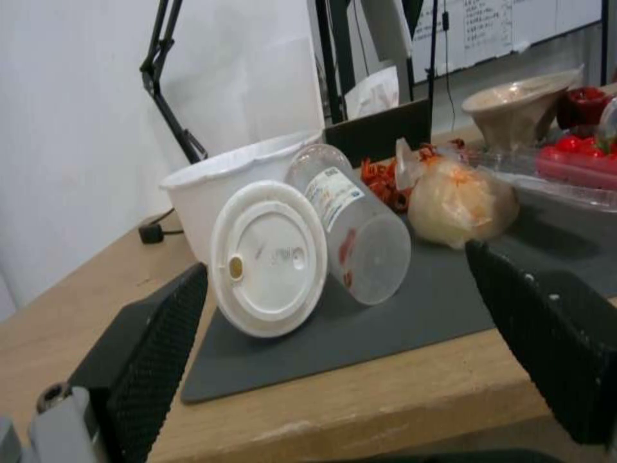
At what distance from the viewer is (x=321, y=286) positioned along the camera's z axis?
242 millimetres

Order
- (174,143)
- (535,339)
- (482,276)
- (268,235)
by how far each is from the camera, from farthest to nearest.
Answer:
(174,143) → (268,235) → (482,276) → (535,339)

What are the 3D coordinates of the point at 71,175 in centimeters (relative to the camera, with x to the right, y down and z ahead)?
(-61.0, -12.5, 79.2)

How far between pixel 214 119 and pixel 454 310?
0.69 m

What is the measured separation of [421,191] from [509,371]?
161 mm

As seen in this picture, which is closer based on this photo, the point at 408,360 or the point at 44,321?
the point at 408,360

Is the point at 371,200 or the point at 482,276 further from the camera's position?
the point at 371,200

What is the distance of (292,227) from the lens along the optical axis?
229mm

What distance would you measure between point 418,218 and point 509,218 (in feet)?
0.26

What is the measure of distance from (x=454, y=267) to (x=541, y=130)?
13.09 inches

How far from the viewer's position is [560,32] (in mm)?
2410

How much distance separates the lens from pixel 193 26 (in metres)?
0.71

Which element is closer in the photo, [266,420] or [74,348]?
[266,420]

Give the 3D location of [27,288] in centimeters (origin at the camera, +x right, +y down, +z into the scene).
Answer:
(-78.8, 10.0, 86.4)

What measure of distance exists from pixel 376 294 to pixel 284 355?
3.09 inches

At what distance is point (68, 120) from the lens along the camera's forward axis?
760 mm

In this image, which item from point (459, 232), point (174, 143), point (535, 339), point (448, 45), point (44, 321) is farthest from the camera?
point (448, 45)

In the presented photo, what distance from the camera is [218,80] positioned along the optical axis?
2.428ft

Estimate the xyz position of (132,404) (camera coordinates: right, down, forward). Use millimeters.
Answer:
(-42, 29, 74)

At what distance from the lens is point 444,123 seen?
9.307ft

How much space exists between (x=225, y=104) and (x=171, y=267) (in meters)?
0.41

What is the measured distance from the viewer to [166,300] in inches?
3.59

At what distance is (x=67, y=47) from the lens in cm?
71.9
